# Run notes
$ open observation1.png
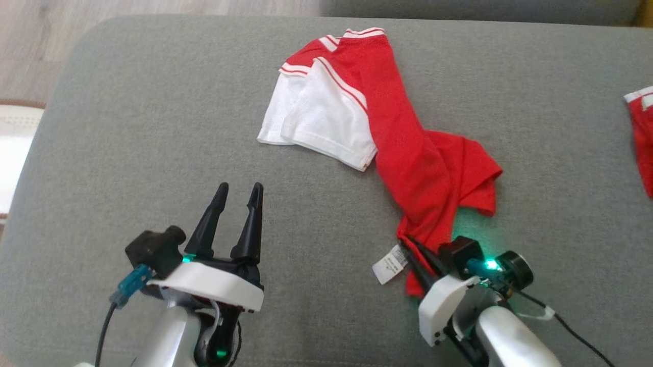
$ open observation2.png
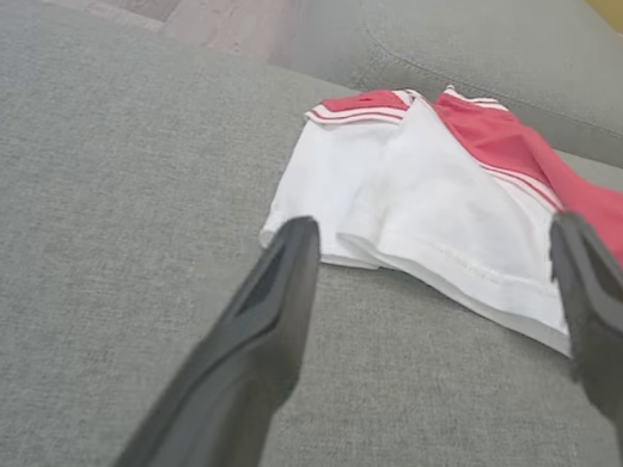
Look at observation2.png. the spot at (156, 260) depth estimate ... 24 centimetres
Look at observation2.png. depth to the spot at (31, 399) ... 19 centimetres
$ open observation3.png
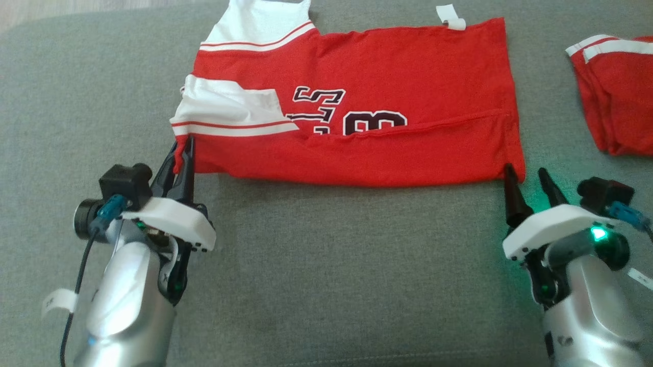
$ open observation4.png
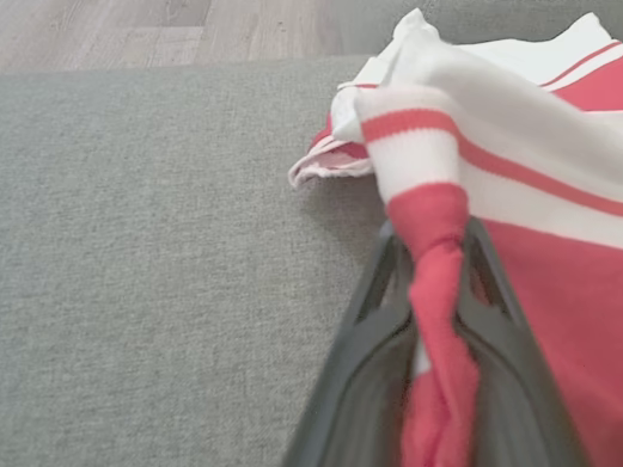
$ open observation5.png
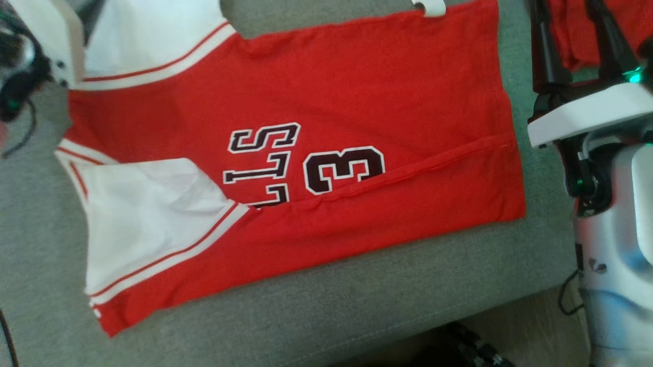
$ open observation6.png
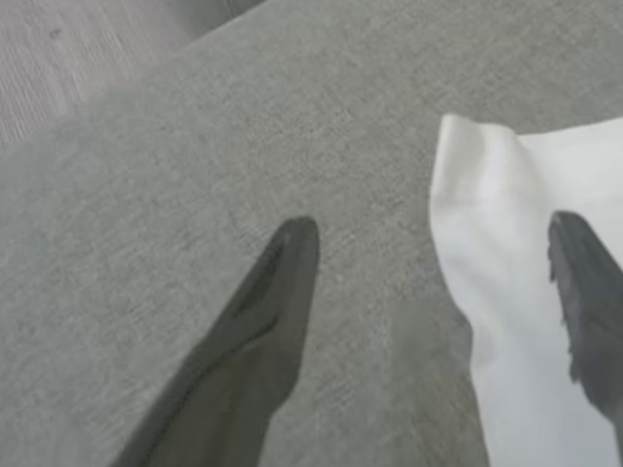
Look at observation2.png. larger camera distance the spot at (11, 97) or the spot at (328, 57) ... the spot at (328, 57)
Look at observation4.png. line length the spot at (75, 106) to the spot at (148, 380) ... 18 centimetres
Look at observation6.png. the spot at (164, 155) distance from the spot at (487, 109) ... 9 centimetres
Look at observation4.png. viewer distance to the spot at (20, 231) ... 23 centimetres
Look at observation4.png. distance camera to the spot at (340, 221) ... 22 centimetres
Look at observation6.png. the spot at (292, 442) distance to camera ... 13 centimetres
